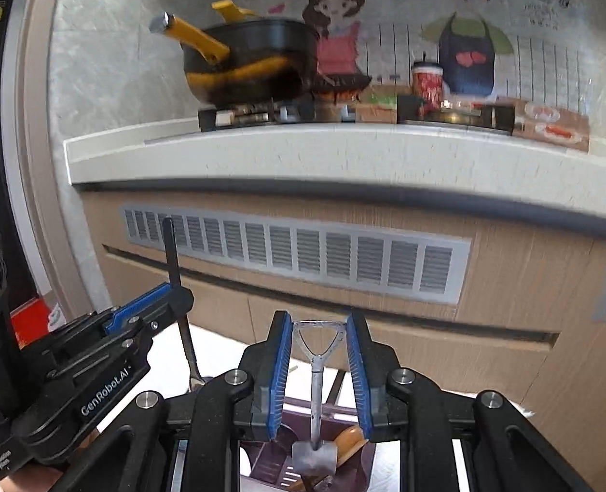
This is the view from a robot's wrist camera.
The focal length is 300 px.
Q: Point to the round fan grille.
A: This image doesn't seem to have a round fan grille in it.
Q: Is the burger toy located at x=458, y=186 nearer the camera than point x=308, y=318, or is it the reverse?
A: I can't see the burger toy here.
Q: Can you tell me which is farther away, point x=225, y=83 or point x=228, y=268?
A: Point x=225, y=83
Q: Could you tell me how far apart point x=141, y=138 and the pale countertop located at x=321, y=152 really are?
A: 67.2 cm
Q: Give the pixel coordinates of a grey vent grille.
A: x=296, y=253
